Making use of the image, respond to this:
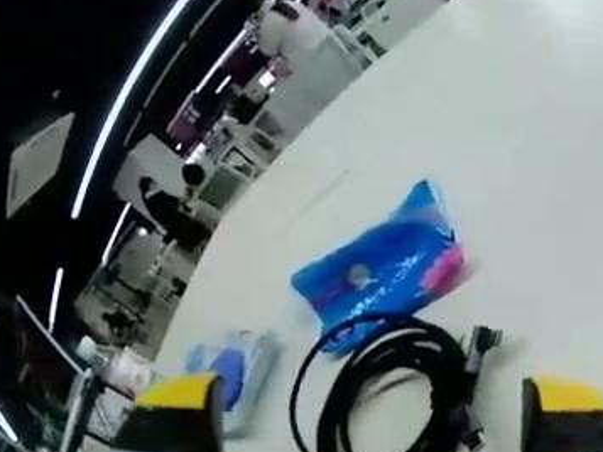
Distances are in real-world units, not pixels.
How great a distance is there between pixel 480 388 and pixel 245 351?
0.875 feet

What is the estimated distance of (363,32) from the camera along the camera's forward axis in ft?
8.830

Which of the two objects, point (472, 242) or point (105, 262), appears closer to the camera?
point (472, 242)

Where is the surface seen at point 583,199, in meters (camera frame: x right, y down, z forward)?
(0.151, -0.015, 0.147)

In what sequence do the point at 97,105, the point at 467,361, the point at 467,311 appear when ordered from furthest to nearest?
the point at 97,105 > the point at 467,311 > the point at 467,361

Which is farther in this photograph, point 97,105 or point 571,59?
point 97,105

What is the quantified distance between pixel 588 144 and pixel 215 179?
3051mm

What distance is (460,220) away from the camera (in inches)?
9.06

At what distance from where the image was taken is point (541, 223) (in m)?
0.165

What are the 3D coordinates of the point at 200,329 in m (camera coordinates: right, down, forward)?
(-0.194, 0.190, 0.624)

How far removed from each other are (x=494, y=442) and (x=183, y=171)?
124.31 inches

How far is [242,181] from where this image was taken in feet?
10.080

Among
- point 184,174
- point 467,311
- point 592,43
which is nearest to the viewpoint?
point 467,311

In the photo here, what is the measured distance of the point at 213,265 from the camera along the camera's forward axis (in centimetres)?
88.5

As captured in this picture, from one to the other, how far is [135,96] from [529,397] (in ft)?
18.941

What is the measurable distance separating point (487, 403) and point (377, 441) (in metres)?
0.069

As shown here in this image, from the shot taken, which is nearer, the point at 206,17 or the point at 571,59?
the point at 571,59

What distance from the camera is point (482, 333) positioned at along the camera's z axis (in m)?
0.145

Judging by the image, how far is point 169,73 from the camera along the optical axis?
5.215 meters

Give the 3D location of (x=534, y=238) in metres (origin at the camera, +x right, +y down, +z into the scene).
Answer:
(0.127, 0.007, 0.164)

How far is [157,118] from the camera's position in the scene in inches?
215.49

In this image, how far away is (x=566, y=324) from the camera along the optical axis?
120 mm

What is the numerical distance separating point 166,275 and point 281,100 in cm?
385.5
